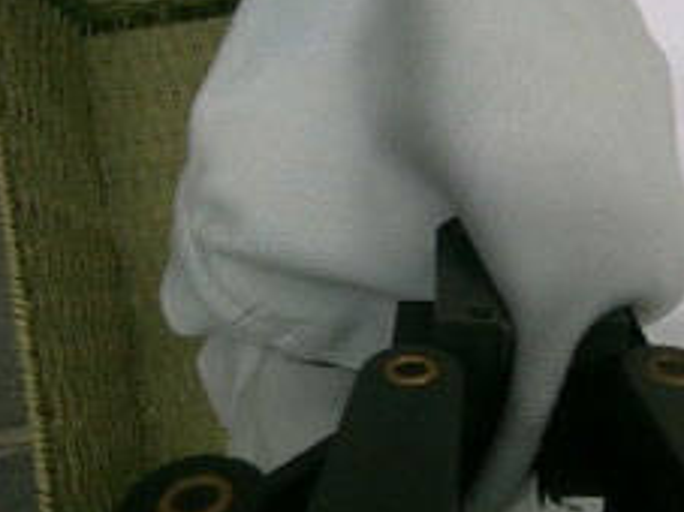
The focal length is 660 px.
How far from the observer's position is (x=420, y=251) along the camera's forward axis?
0.109 metres

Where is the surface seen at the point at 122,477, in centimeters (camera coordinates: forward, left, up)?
(39.3, 12.1, -12.4)

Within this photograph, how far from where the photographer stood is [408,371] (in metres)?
0.074

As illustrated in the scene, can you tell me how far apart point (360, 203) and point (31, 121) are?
0.305 m

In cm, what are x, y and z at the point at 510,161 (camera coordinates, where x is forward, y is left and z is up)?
(8.5, -2.3, 1.3)

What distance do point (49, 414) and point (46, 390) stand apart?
1.1 cm

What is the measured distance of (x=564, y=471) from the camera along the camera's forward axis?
82 mm

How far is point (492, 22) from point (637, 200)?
3.3cm

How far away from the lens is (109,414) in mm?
391

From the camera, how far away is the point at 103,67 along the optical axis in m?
0.445

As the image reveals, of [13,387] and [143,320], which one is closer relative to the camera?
[143,320]

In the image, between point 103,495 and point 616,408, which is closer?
point 616,408

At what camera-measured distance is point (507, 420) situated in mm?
83

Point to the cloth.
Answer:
(432, 170)

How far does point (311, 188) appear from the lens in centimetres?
12.1

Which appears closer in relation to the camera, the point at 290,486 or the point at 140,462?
the point at 290,486

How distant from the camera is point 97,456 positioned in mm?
369

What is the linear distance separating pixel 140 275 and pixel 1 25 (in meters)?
0.161
